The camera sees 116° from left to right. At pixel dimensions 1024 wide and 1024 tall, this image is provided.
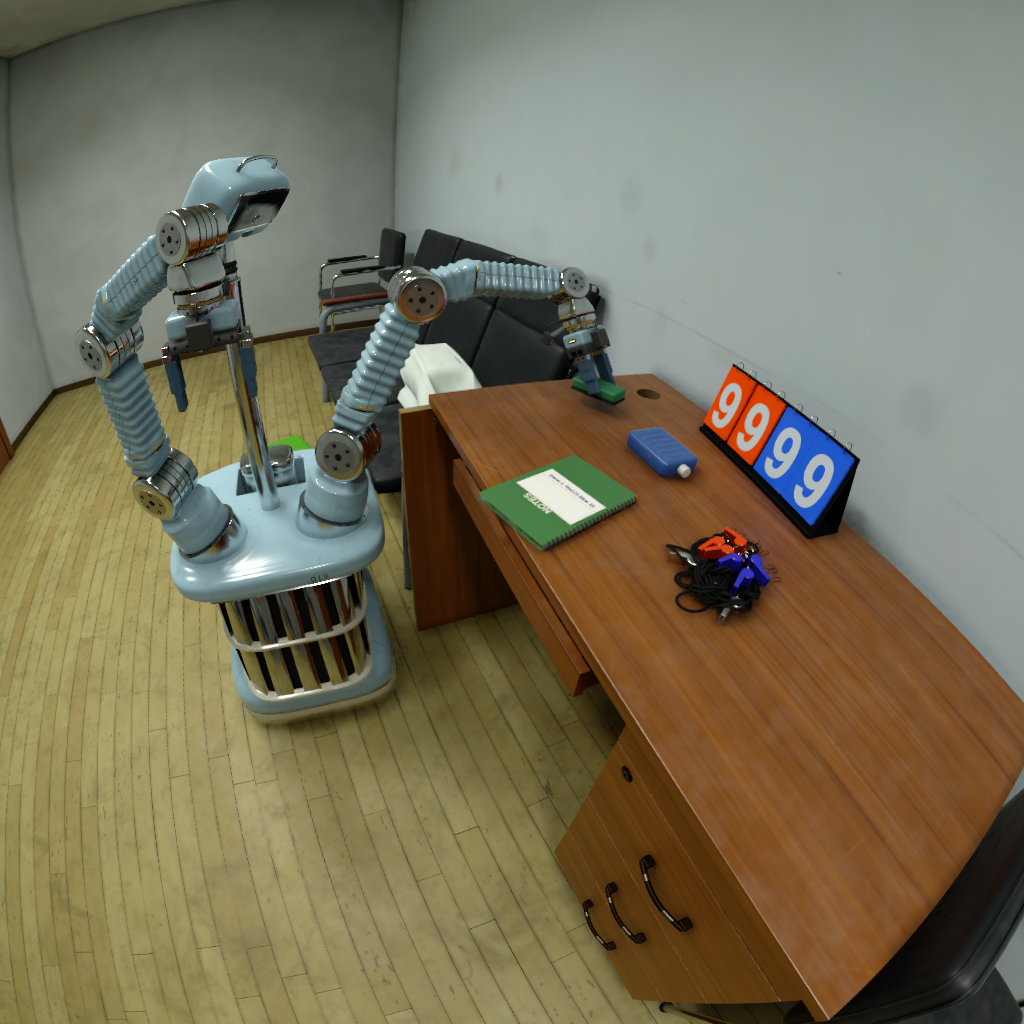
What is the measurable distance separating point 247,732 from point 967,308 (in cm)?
181.6

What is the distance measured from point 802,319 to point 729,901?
962 millimetres

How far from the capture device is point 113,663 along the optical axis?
123.3cm

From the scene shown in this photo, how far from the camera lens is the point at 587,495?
0.790 meters

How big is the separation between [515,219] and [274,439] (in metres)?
1.560

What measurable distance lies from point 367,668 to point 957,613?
4.211ft

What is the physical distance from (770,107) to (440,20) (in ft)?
8.024

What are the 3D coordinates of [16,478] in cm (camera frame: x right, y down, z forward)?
(-290.8, -19.7, 194.3)

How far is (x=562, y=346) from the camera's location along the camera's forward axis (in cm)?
144.3

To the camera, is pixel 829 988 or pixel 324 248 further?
pixel 324 248

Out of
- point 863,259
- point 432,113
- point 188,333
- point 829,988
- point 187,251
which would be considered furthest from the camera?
point 432,113

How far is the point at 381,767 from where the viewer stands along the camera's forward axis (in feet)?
3.737

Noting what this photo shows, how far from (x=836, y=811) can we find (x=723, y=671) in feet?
0.726

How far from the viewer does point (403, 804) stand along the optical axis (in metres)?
1.066

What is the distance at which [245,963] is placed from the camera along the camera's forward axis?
0.676 m

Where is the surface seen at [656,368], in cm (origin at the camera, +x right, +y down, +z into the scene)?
(38.5, -38.2, 127.3)

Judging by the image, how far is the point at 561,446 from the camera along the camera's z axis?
0.933 m

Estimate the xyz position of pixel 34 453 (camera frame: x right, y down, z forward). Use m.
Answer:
(-3.001, -0.368, 2.153)

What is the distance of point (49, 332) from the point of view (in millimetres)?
2542

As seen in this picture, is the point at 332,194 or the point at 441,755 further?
the point at 332,194

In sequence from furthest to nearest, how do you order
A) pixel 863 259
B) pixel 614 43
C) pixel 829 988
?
pixel 614 43 → pixel 863 259 → pixel 829 988

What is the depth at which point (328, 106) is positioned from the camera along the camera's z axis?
8.599 ft

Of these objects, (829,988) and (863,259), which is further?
(863,259)
